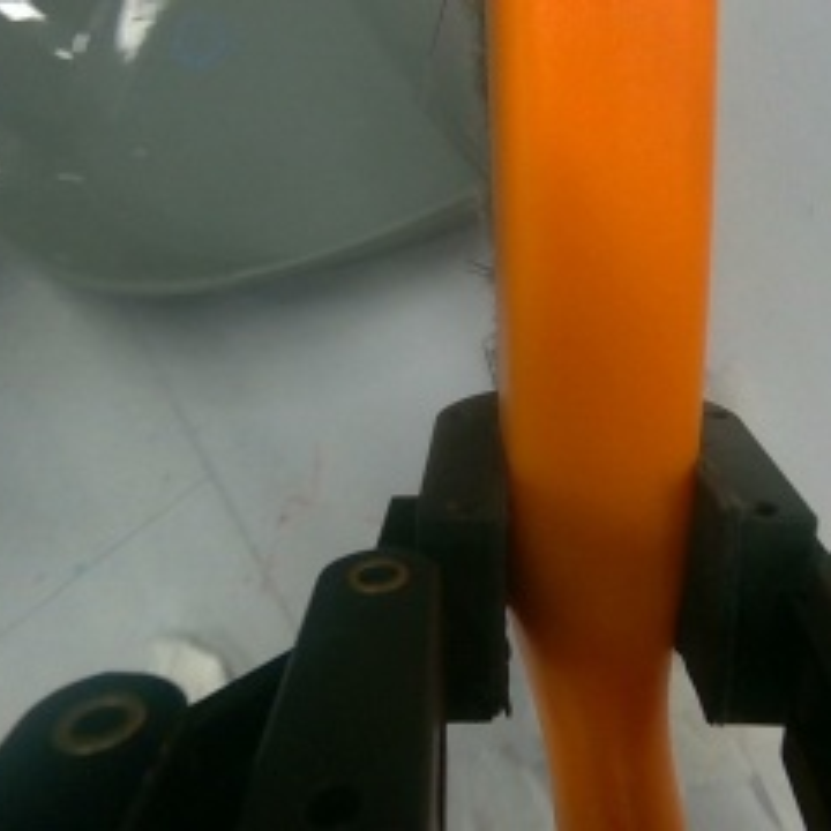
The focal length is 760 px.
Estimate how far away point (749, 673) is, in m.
0.078
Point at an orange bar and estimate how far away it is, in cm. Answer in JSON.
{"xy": [600, 60], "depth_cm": 7.2}
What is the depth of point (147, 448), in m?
0.192
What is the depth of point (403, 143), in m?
0.193
